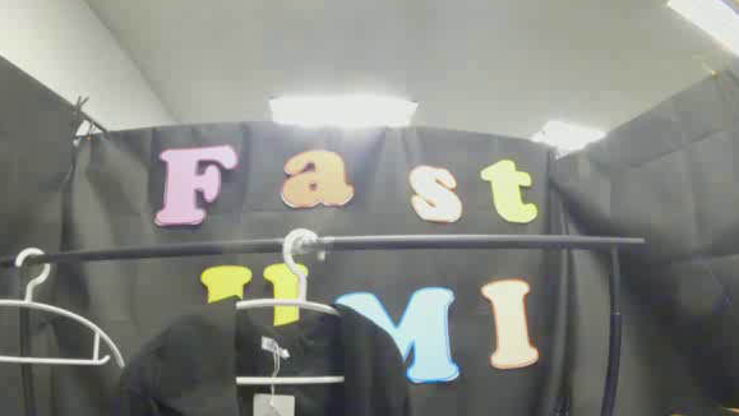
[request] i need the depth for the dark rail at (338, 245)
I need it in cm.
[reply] Somewhere near 50.4 centimeters.
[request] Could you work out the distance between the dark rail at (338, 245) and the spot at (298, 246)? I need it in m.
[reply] 0.051 meters or so.
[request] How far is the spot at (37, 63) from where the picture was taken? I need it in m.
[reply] About 1.331 meters from the camera.
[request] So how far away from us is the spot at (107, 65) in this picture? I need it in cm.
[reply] Its depth is about 204.3 centimeters.
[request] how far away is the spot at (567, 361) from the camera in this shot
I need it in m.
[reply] Close to 1.035 meters.
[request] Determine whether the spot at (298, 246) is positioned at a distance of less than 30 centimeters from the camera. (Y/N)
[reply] N.
